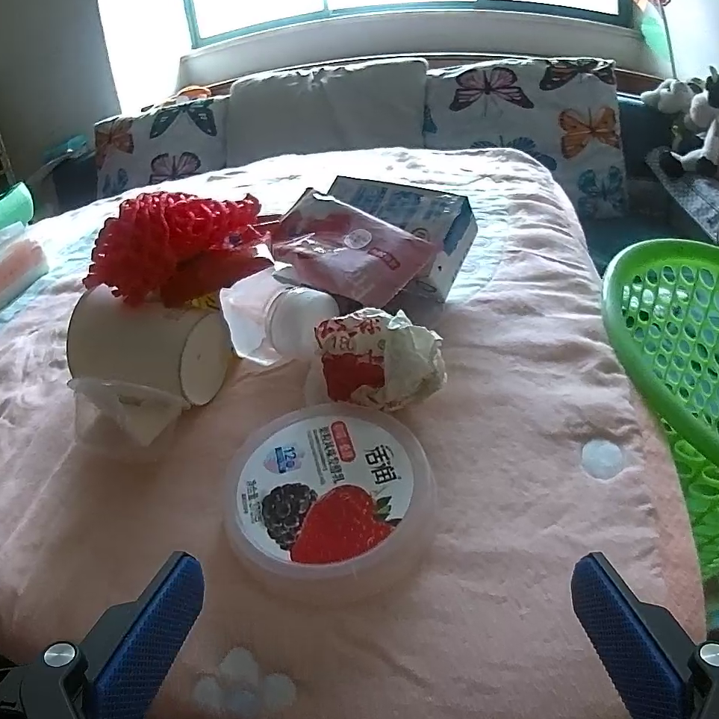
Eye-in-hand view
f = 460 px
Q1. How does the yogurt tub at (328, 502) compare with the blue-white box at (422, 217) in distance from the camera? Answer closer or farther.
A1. closer

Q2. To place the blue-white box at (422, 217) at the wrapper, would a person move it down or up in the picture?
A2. down

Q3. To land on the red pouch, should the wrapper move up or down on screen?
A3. up

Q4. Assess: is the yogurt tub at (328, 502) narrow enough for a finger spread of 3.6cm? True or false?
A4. false

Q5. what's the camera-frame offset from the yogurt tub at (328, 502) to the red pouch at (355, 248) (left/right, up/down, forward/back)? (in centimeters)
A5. right 0.4cm / up 13.5cm / forward 8.0cm

